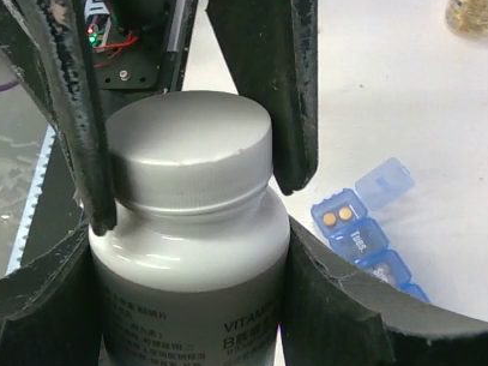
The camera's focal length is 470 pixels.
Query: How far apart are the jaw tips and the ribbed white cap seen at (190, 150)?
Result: approximately 6.2 cm
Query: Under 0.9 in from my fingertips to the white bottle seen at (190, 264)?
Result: no
